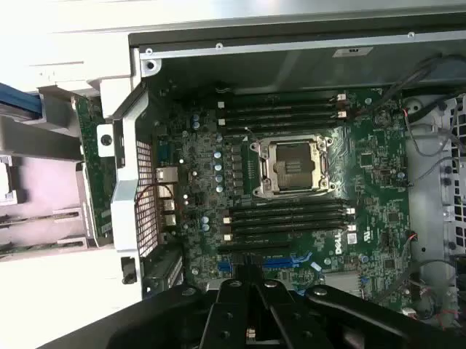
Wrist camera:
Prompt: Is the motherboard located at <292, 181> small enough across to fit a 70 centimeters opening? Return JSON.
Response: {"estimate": true}

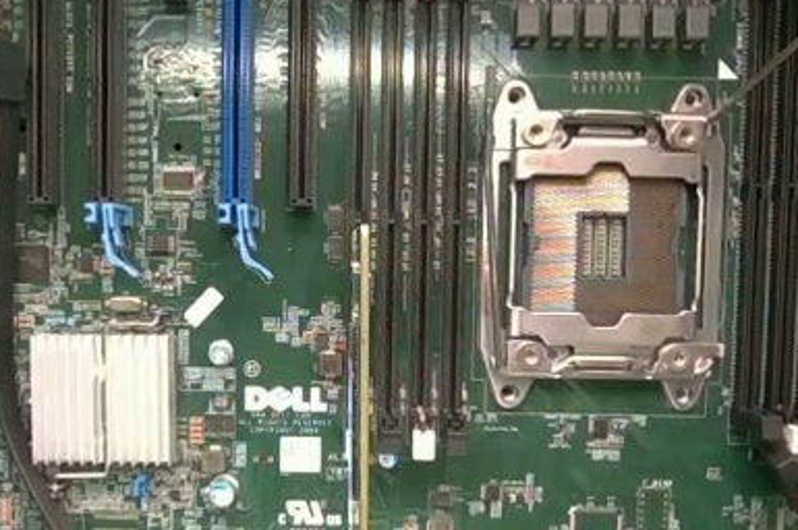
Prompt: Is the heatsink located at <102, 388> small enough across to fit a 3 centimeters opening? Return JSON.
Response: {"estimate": false}

